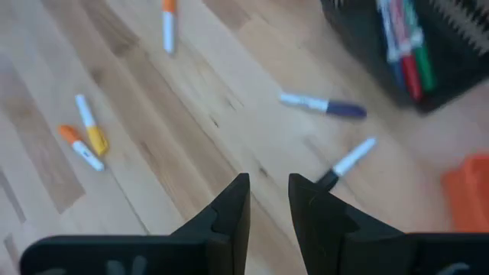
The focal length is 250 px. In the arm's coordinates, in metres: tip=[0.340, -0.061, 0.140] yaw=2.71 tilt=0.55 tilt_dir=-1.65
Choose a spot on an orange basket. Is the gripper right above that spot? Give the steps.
Orange basket: at (466, 180)
Going straight down, the gripper lands at: (286, 178)
Offset right in the picture ≈ 0.131 m
Offset up in the picture ≈ 0.000 m
Picture right, in the arm's axes = (cos(yaw), sin(yaw)) = (cos(2.71), sin(2.71)) = (-0.908, 0.418)
Picture up, in the arm's axes = (-sin(yaw), cos(yaw)) = (-0.418, -0.908)
Move = offset right * picture right + offset up * picture up = 0.131 * (-0.908, 0.418) + 0.000 * (-0.418, -0.908) = (-0.119, 0.055) m
New position = tip + move = (0.340, -0.061) + (-0.119, 0.055) = (0.221, -0.006) m
Length of the move = sqrt((-0.119)^2 + 0.055^2) = 0.131 m
Lined up (within 0.02 m)? 0.131 >= 0.02, so no
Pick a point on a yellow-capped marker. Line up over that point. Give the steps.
Yellow-capped marker: at (99, 142)
Going straight down, the gripper lands at: (286, 178)
Offset right in the picture ≈ -0.224 m
Offset up in the picture ≈ 0.042 m
Picture right, in the arm's axes = (cos(yaw), sin(yaw)) = (cos(2.71), sin(2.71)) = (-0.908, 0.418)
Picture up, in the arm's axes = (-sin(yaw), cos(yaw)) = (-0.418, -0.908)
Move = offset right * picture right + offset up * picture up = -0.224 * (-0.908, 0.418) + 0.042 * (-0.418, -0.908) = (0.186, -0.132) m
New position = tip + move = (0.340, -0.061) + (0.186, -0.132) = (0.526, -0.193) m
Length of the move = sqrt(0.186^2 + (-0.132)^2) = 0.228 m
Lined up before moving (within 0.02 m)? 0.228 >= 0.02, so no
